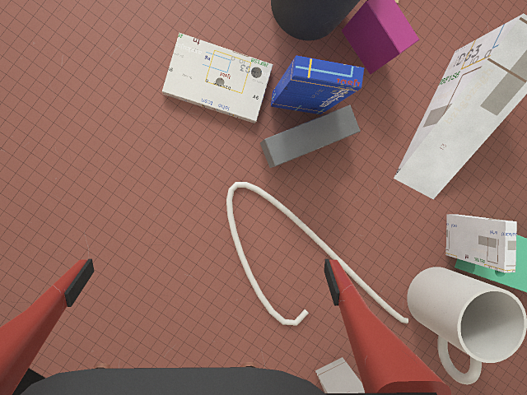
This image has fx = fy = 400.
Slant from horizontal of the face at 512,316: 90 deg
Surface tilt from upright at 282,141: 90 deg
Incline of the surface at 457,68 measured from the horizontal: 90 deg
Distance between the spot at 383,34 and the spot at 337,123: 91 mm
